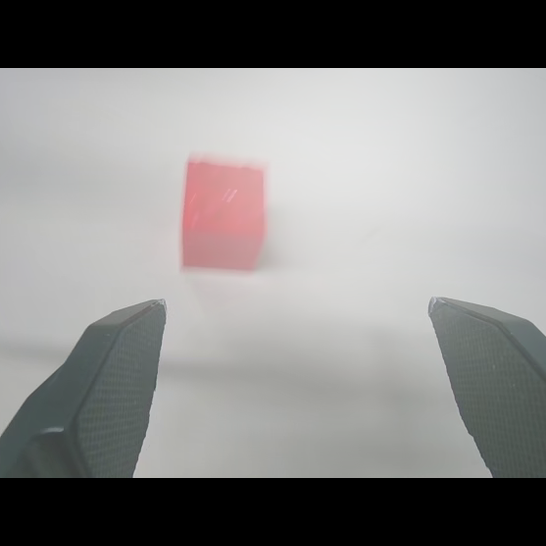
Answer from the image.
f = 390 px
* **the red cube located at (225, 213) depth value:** 14.0 cm
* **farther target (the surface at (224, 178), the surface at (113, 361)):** The surface at (224, 178)
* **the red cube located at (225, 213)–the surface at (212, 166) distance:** 2.0 cm
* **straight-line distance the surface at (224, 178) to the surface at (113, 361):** 9.3 cm
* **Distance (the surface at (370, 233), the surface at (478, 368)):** 11.1 cm
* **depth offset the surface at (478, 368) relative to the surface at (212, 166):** -6.4 cm
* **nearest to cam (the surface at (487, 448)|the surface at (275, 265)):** The surface at (487, 448)
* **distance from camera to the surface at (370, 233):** 18.4 cm
